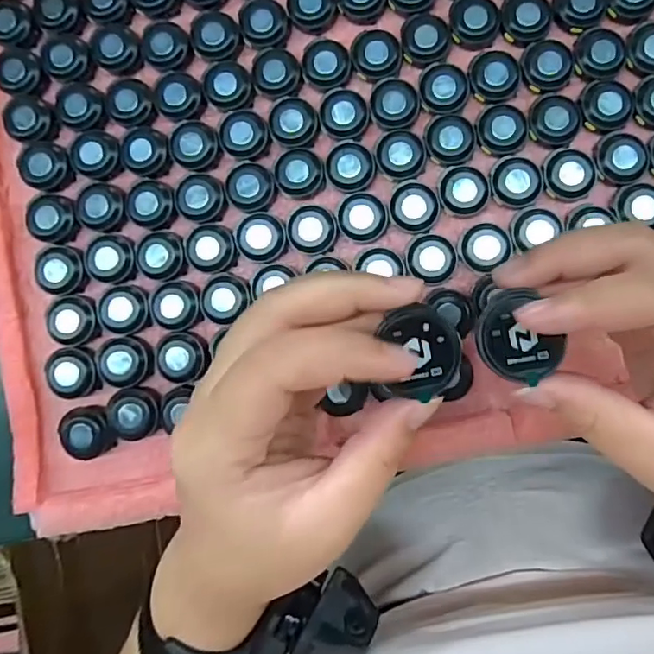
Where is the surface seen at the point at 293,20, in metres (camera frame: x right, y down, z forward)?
(-0.019, -0.185, 0.307)

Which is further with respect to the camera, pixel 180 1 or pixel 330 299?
pixel 180 1

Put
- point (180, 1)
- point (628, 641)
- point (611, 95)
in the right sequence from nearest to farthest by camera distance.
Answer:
point (628, 641) < point (611, 95) < point (180, 1)

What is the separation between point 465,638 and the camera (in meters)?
0.25

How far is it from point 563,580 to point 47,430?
313 millimetres

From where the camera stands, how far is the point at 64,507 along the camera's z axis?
36.0cm

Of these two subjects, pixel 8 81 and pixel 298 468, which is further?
pixel 8 81

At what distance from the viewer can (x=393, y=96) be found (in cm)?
29.4

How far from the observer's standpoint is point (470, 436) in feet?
0.98

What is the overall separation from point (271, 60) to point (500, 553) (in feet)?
1.03

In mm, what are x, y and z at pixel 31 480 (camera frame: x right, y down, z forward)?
(-169, 86, 358)

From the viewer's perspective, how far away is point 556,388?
17.2cm

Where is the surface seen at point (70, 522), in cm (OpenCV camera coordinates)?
(-14.7, 11.1, 36.1)

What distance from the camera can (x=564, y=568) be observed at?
301mm

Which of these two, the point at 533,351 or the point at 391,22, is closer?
the point at 533,351

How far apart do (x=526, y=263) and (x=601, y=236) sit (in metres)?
0.03

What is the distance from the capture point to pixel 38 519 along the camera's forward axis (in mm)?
358

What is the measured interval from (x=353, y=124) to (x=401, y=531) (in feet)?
0.82

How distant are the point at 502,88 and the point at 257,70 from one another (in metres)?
0.15

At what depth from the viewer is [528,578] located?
30.2cm

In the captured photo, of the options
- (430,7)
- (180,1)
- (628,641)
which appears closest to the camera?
(628,641)

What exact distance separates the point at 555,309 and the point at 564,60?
0.20 meters

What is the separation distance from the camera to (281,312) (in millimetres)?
173
